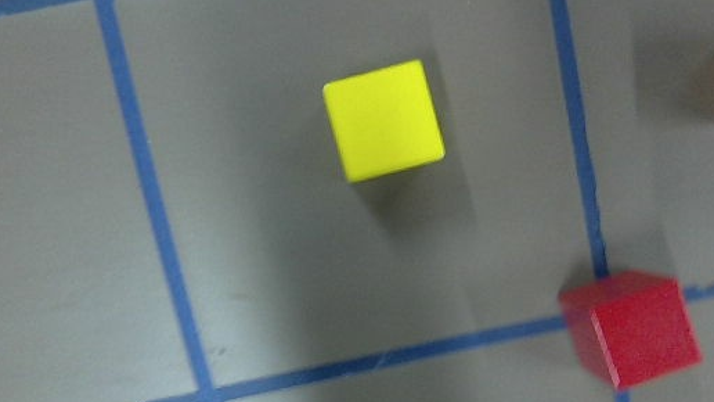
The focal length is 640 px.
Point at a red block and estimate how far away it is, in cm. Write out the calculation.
Position in the image: (627, 319)
Opposite edges: (575, 347), (685, 310)
Size in pixels = sqrt((685 - 575)^2 + (347 - 310)^2) = 116 px
True size: about 6.1 cm
Depth = focal length * true size / size in pixels = 640 * 6.1 / 116 = 33.7 cm
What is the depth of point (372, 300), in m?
0.372
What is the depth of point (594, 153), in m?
0.365
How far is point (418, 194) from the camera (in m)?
0.364
